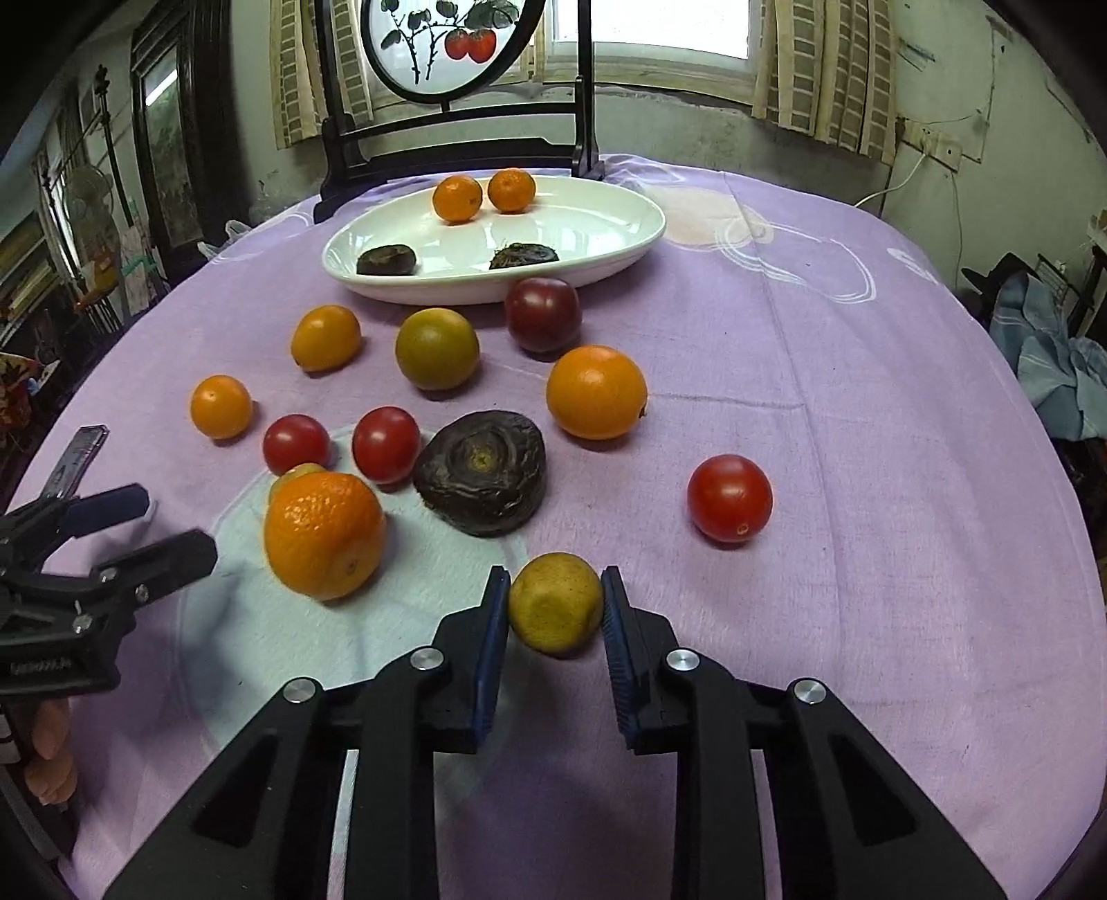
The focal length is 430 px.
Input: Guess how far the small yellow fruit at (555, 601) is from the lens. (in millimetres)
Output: The small yellow fruit at (555, 601) sits about 104 millimetres away.
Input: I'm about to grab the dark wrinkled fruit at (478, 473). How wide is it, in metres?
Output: Maybe 0.044 metres.
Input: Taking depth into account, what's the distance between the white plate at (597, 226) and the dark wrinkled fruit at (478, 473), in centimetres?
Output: About 27.0 centimetres apart.
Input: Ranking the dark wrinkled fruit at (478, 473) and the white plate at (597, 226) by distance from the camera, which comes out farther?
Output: The white plate is the farther one.
